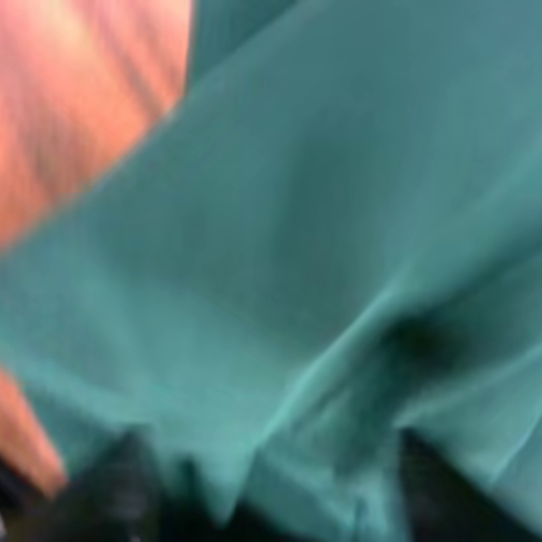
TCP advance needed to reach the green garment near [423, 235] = 1.0 inches
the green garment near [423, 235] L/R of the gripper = Right
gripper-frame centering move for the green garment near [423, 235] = Right by 1.2 inches and up by 1.4 inches
